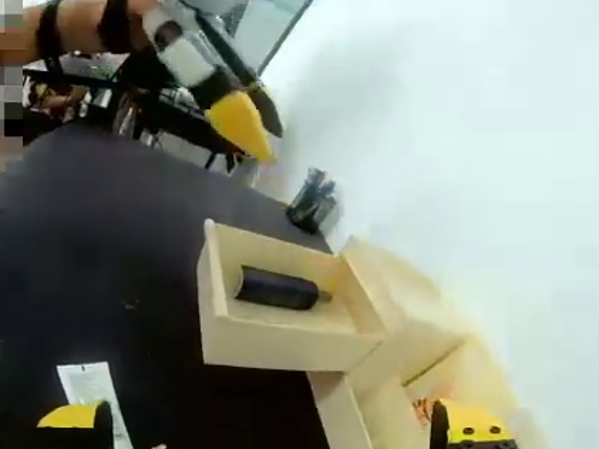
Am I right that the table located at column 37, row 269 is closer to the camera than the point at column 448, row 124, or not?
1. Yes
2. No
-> 1
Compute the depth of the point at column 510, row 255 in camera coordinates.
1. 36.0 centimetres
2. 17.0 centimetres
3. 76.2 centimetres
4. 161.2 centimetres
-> 1
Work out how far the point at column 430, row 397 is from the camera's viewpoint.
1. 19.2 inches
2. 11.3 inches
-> 2
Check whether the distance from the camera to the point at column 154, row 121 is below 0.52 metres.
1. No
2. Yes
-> 1
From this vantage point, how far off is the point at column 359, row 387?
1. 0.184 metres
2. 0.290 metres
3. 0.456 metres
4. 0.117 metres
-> 2
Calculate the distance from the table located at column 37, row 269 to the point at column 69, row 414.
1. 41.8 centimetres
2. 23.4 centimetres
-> 2
